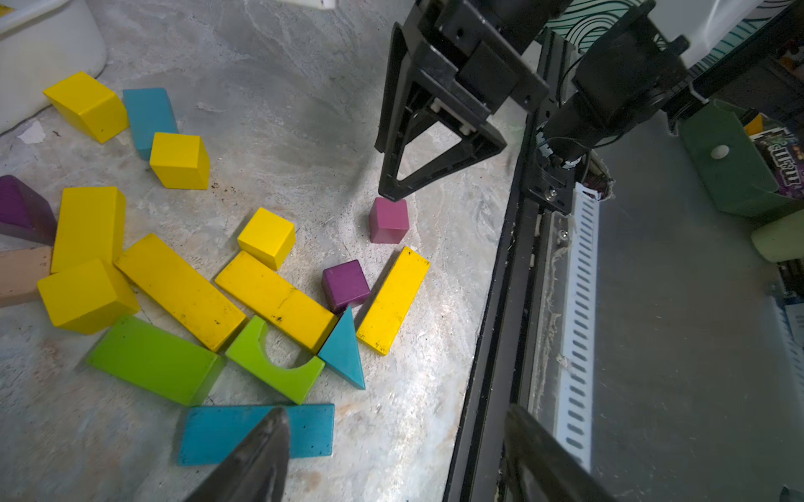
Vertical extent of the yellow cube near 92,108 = 3.0 centimeters
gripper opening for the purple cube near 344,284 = 3.2 centimeters
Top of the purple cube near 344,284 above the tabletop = 2.9 centimeters
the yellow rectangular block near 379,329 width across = 2.9 centimeters
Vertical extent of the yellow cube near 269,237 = 2.8 centimeters
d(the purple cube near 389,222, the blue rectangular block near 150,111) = 21.7 centimeters
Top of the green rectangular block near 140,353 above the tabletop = 2.9 centimeters
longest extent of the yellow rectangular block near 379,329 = 8.7 centimeters
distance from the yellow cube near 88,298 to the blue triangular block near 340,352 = 15.3 centimeters
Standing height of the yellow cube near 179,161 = 3.0 centimeters
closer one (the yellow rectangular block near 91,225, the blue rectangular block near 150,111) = the yellow rectangular block
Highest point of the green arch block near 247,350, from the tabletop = 2.9 centimeters
